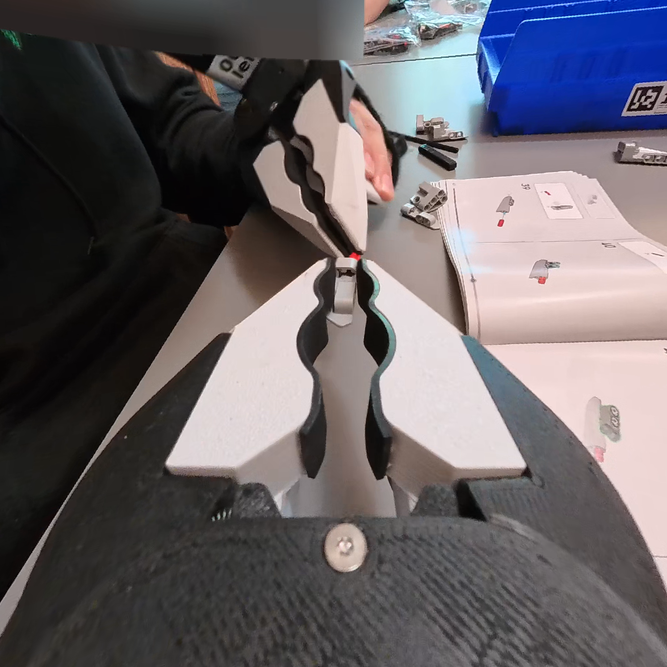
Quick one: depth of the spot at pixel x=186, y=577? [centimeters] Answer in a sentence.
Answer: Relative to the camera, the spot at pixel x=186, y=577 sits at a depth of 5.1 cm.
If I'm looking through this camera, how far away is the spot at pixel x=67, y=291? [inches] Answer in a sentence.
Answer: From the viewpoint of this photo, the spot at pixel x=67, y=291 is 9.3 in away.
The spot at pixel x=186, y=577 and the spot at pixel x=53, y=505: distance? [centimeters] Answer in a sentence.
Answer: Measured in 3D, the distance from the spot at pixel x=186, y=577 to the spot at pixel x=53, y=505 is 21.9 cm.
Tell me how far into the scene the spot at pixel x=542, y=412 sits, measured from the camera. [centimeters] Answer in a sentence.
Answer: The spot at pixel x=542, y=412 lies at roughly 7.4 cm from the camera.
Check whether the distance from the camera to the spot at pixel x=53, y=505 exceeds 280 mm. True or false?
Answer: false
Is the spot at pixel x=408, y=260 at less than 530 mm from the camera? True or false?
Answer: true
